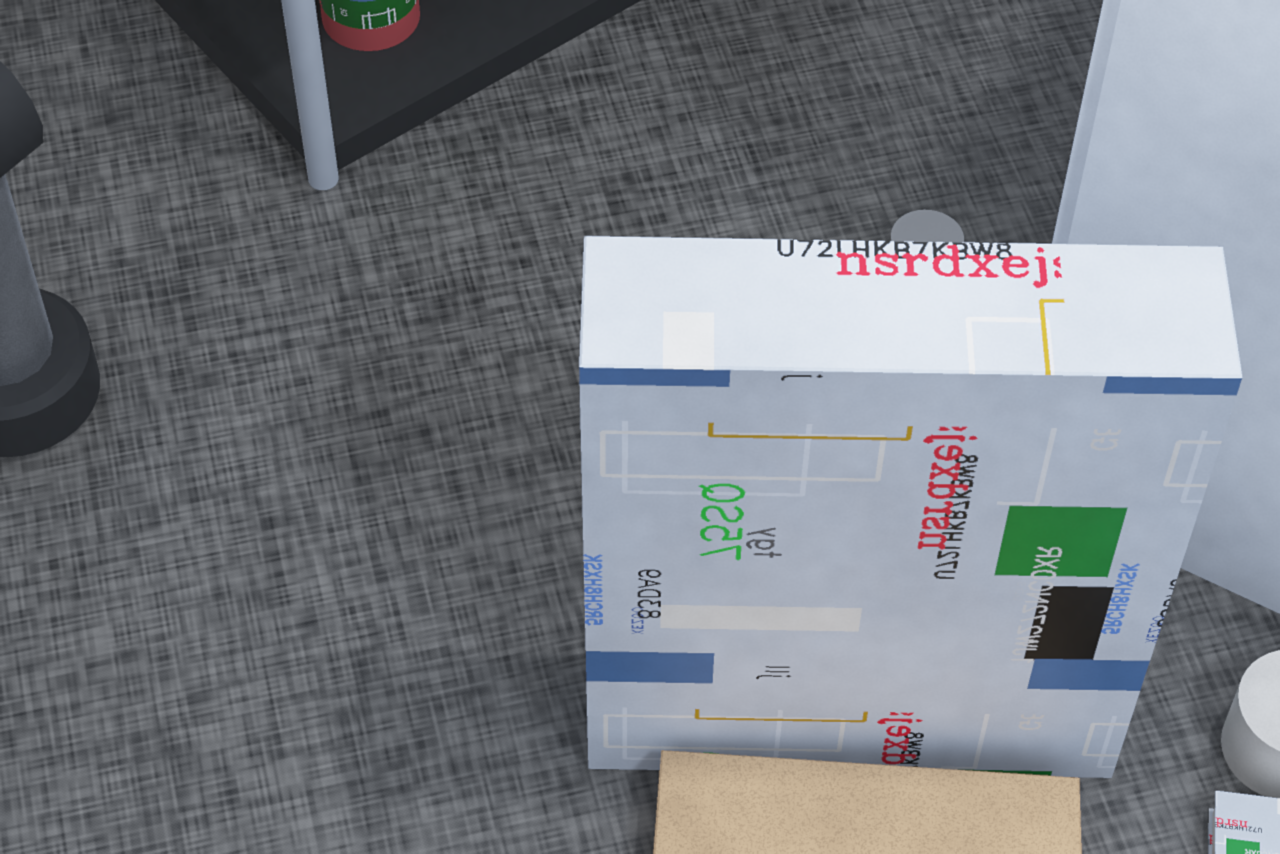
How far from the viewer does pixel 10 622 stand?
1078 mm

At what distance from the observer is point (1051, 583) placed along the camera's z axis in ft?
3.017

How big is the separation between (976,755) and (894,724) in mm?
42

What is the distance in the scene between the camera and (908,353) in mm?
823

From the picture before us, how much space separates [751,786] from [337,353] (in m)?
0.296

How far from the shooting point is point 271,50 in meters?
1.248

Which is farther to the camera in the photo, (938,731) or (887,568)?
(938,731)

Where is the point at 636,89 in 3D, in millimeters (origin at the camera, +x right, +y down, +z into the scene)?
(-2, -165, 1257)

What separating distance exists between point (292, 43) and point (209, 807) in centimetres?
34.1

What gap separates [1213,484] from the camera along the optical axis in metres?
1.044

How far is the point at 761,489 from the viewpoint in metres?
0.874

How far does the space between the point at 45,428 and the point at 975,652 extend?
422mm

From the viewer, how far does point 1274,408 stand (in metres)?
0.991

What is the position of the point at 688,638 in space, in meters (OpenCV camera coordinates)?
(0.018, 0.079, 0.955)

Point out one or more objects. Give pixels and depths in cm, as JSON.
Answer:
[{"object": "box", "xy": [889, 493], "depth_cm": 87.5}]

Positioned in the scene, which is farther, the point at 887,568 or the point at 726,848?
the point at 726,848

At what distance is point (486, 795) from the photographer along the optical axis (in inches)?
40.65

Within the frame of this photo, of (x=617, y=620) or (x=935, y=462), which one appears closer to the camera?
(x=935, y=462)
